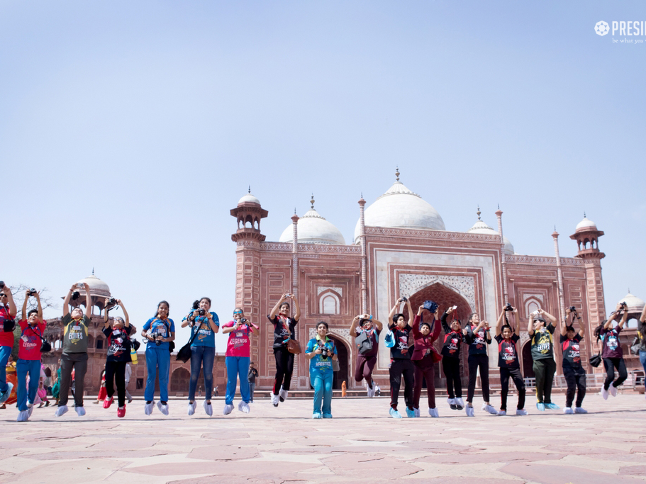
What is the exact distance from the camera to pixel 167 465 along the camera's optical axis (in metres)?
2.78

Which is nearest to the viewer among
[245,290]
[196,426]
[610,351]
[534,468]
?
[534,468]

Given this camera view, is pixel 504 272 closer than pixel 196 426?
No

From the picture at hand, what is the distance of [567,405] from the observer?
7.83m

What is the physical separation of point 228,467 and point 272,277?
20.7 metres

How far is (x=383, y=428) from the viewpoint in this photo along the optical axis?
5.16m

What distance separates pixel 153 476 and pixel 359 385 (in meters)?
20.4

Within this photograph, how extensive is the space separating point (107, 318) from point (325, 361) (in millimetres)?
2925

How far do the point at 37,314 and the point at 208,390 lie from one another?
2.28m

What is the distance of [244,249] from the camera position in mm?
23025

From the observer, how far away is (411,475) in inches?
99.1

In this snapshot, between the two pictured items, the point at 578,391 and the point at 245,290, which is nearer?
the point at 578,391

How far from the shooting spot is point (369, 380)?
26.7 ft

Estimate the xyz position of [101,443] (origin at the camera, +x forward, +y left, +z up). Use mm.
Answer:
(3812, 1442, -1309)

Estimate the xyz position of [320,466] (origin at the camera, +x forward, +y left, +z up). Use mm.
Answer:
(2768, 10, -1064)

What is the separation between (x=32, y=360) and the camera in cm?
693

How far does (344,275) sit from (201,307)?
665 inches

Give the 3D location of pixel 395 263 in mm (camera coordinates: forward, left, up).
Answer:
(24539, -3039, -927)

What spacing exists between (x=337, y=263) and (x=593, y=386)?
37.2ft

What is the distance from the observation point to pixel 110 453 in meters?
3.26

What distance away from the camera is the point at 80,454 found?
126 inches

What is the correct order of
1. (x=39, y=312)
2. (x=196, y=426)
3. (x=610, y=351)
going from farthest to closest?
1. (x=610, y=351)
2. (x=39, y=312)
3. (x=196, y=426)

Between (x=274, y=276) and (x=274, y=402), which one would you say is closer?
(x=274, y=402)
